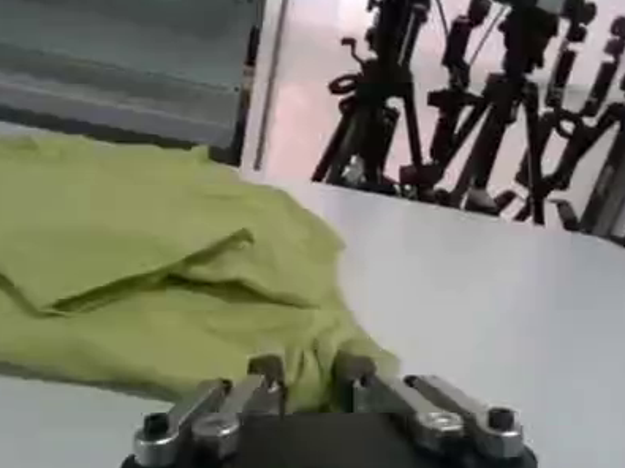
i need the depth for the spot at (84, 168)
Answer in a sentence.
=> From the lens, the spot at (84, 168) is about 16 in away.
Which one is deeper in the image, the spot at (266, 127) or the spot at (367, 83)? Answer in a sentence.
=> As for the spot at (367, 83) and the spot at (266, 127), the farther away is the spot at (266, 127).
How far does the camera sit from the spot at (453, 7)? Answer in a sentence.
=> The estimated depth of the spot at (453, 7) from the camera is 54 in.
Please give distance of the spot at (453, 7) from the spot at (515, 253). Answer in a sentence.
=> The distance separating the spot at (453, 7) and the spot at (515, 253) is roughly 44 in.
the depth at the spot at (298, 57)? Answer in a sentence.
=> The spot at (298, 57) is at a depth of 49 in.
